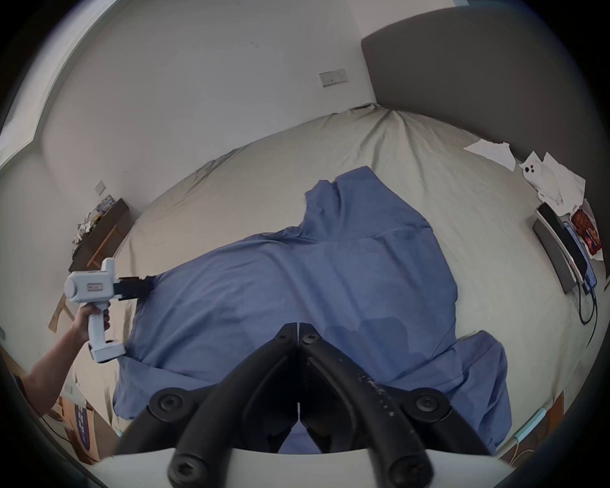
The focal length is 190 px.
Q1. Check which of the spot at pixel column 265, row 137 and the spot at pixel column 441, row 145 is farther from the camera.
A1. The spot at pixel column 265, row 137.

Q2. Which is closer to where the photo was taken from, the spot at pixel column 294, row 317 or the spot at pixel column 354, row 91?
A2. The spot at pixel column 294, row 317.

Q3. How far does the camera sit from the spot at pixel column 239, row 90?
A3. About 860 millimeters.

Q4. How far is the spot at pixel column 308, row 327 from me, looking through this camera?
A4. About 94 millimeters.

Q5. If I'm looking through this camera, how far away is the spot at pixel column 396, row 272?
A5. About 217 millimeters.

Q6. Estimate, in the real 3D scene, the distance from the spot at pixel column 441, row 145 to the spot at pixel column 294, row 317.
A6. About 588 millimeters.

